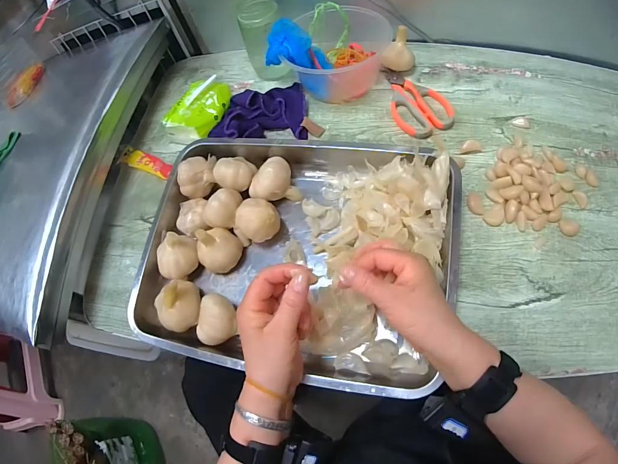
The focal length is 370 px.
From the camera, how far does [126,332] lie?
0.47 metres

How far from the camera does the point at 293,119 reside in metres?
0.53

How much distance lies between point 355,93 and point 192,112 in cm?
25.6

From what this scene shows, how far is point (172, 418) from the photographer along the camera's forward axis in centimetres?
91.3

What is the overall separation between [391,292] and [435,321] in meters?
0.05

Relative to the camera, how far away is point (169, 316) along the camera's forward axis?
41.7 centimetres

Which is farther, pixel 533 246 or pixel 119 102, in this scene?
pixel 119 102

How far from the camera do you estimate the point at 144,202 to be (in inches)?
21.64

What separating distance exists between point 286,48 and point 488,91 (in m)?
0.32

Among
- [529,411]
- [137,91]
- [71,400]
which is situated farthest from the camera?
[71,400]

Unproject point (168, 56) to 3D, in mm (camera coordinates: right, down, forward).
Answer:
(-312, -368, 683)

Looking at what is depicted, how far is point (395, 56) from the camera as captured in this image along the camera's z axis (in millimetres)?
511

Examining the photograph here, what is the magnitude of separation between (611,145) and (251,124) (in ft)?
1.86

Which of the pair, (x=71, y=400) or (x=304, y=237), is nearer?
(x=304, y=237)

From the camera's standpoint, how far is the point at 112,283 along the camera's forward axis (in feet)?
1.65

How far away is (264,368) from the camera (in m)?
0.32

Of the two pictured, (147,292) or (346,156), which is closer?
(147,292)

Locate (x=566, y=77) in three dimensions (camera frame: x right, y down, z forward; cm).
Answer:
(44.1, -27.9, 48.5)

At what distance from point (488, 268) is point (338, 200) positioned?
0.20 metres

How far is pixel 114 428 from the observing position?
779mm

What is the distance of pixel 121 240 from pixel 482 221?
529 mm

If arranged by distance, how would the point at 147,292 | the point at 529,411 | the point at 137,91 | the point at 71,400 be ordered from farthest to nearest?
the point at 71,400 → the point at 137,91 → the point at 147,292 → the point at 529,411

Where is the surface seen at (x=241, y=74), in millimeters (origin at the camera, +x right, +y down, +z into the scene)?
(-129, -282, 614)
